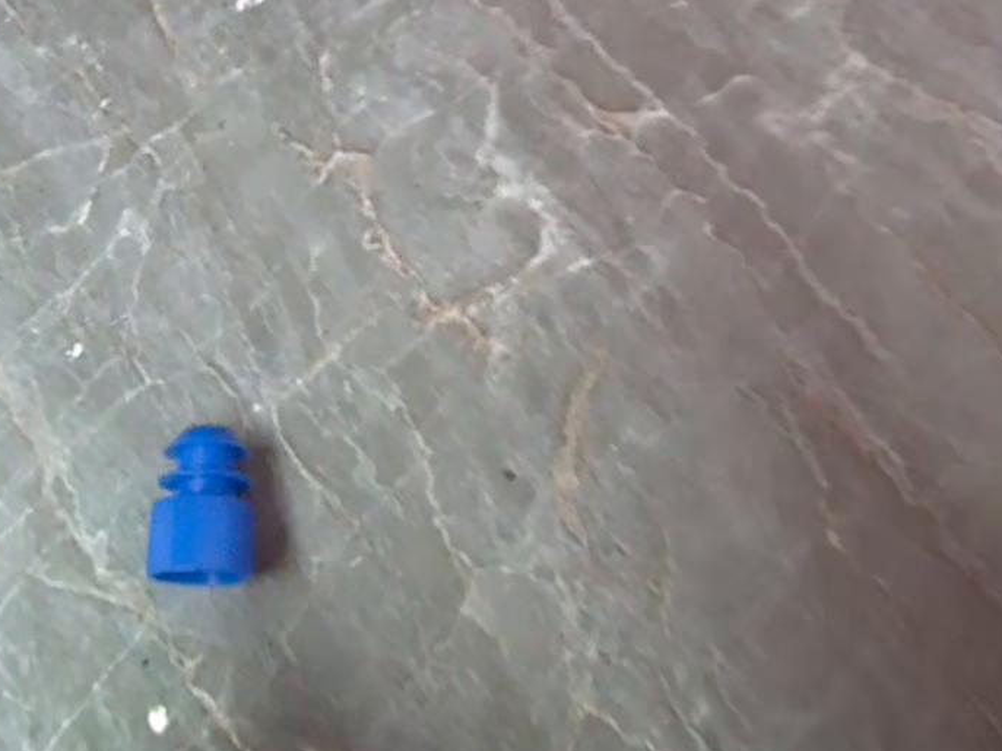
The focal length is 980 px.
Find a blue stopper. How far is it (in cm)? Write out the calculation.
Location: (202, 526)
Edges: (201, 425), (201, 585)
Apparent span = 585 - 425 = 160 px
Actual span ≈ 2.2 cm
Distance = focal length * actual span / apparent span = 980 * 2.2 / 160 = 13.5 cm
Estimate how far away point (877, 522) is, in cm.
16.9
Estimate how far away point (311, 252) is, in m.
0.167
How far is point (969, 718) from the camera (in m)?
0.163
